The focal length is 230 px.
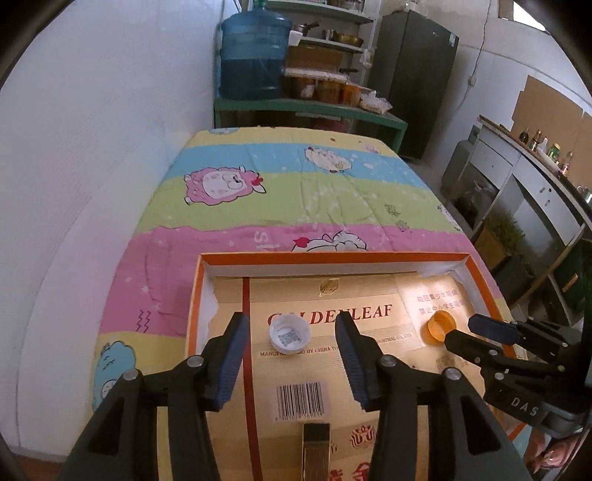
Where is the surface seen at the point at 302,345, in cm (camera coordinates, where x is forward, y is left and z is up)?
(15.8, -0.6, -6.3)

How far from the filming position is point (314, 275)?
21.1cm

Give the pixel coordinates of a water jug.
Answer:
[255,55]

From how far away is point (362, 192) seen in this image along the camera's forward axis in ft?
1.081

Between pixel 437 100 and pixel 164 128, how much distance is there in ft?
7.277

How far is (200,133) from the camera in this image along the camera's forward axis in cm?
45.3

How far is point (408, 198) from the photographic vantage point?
0.344 metres

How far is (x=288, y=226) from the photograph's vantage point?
0.255 meters

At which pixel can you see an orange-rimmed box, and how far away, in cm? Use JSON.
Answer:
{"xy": [333, 258], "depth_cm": 19.7}

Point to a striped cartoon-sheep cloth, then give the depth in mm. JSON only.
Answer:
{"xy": [296, 185], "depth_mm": 316}

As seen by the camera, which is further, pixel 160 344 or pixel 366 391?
pixel 160 344

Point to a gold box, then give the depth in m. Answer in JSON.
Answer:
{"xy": [316, 447], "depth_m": 0.103}

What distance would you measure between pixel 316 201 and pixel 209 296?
18.7cm

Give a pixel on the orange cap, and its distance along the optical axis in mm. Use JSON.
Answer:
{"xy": [440, 327], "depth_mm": 178}

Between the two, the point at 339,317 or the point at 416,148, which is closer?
the point at 339,317

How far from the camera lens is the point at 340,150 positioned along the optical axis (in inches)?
17.06

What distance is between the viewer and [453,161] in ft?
4.211

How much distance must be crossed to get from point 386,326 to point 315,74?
93.9cm

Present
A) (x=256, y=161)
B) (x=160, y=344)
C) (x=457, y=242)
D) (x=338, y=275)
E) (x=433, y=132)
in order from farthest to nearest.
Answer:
(x=433, y=132) > (x=256, y=161) > (x=457, y=242) > (x=338, y=275) > (x=160, y=344)

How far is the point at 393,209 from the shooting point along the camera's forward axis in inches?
12.26

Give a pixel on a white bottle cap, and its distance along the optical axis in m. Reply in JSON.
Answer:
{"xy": [290, 333], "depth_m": 0.163}

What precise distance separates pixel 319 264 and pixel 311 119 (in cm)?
159.0

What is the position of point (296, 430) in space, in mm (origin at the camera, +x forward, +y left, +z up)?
(122, -1, -116)
